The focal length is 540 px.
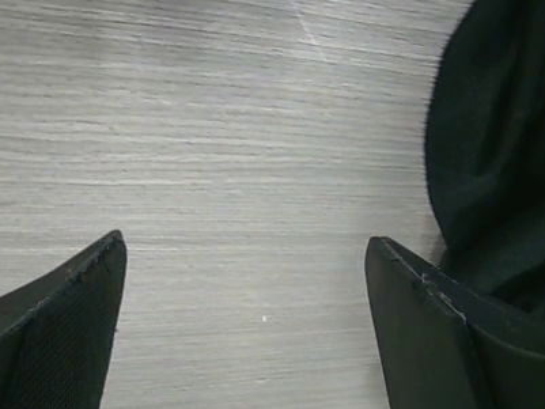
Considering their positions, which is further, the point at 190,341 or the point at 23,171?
the point at 190,341

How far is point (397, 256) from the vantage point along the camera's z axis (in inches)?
4.91

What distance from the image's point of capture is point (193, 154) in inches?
8.62

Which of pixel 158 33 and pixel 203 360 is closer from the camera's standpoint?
pixel 158 33

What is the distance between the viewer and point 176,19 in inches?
7.21

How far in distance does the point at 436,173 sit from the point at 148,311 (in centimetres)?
15.7

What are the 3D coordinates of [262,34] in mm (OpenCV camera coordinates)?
(-4, -63, 195)

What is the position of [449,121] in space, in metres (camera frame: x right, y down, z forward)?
(0.078, -0.037, 0.236)

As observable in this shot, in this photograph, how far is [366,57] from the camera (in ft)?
0.696

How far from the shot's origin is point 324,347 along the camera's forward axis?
32.4cm

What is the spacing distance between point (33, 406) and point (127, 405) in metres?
0.243

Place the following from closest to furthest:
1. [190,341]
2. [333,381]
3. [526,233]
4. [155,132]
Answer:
[155,132], [526,233], [190,341], [333,381]

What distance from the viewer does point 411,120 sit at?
0.237 m

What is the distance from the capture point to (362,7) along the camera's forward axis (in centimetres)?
19.8

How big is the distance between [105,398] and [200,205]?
0.140 metres

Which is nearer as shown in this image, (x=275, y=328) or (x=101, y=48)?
(x=101, y=48)

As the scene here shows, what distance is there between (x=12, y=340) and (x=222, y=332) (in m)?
0.218

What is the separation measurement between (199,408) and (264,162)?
0.584ft

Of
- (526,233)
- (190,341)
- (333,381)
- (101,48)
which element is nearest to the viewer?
(101,48)

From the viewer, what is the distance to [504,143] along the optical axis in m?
0.229

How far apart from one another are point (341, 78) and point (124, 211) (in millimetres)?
107

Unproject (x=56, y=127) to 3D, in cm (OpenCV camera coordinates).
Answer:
(-8.1, -2.9, 19.6)

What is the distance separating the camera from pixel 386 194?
0.261m
